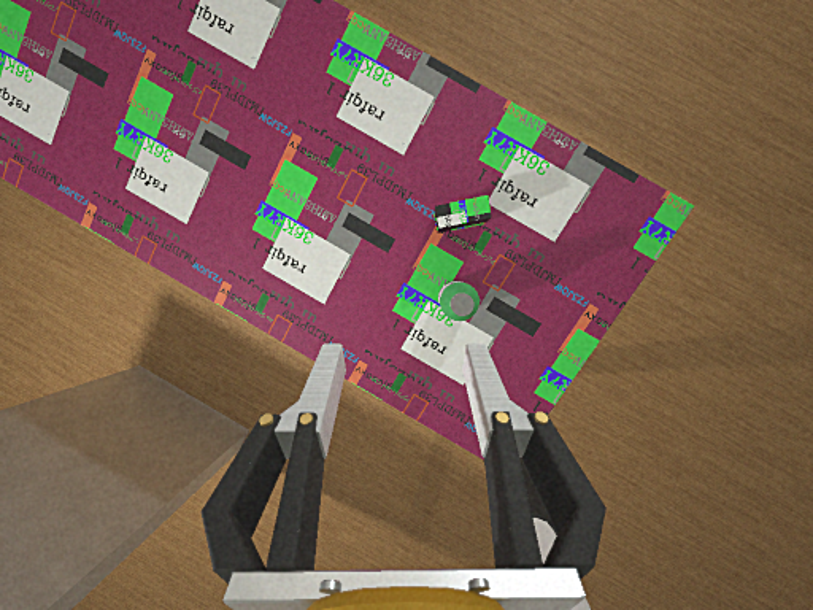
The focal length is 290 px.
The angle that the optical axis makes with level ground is 82 degrees.
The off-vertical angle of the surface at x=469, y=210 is 90 degrees.
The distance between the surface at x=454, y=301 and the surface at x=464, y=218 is 0.127m.
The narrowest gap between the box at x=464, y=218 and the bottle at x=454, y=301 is 0.082m.
